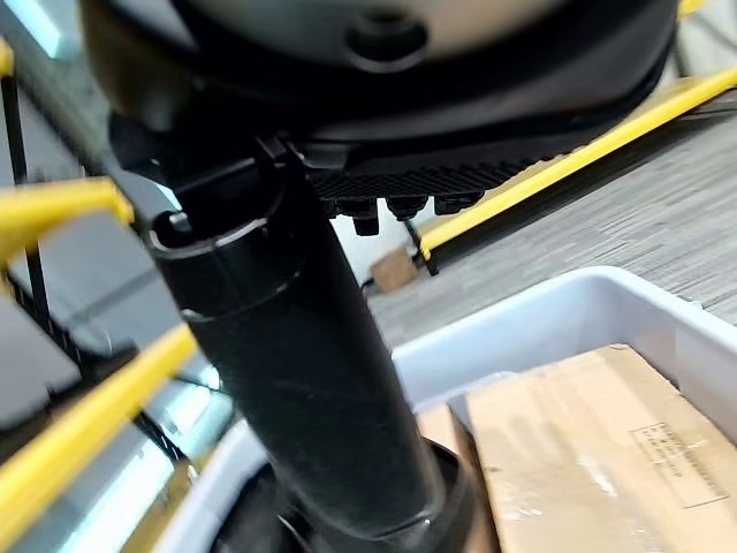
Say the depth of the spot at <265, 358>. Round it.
That's 7 centimeters.

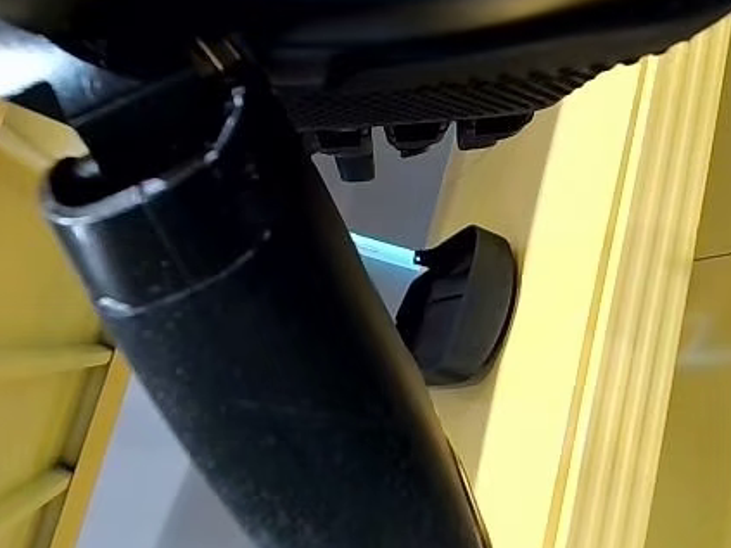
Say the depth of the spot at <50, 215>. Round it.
That's 6 centimeters.

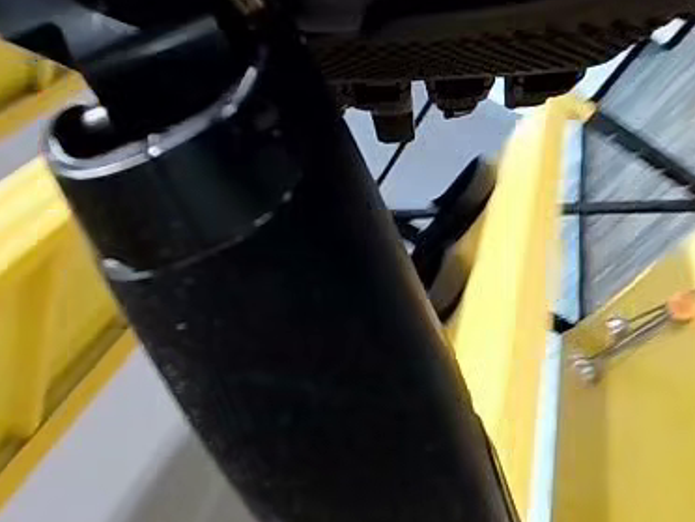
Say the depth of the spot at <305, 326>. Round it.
That's 6 centimeters.

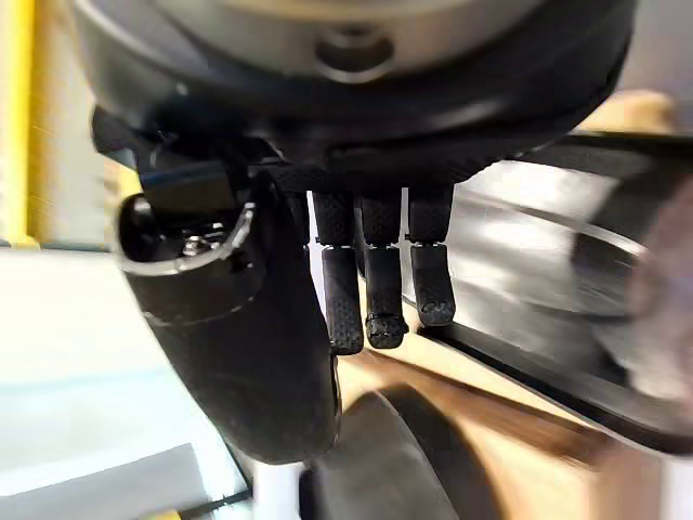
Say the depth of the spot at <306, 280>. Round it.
That's 7 centimeters.

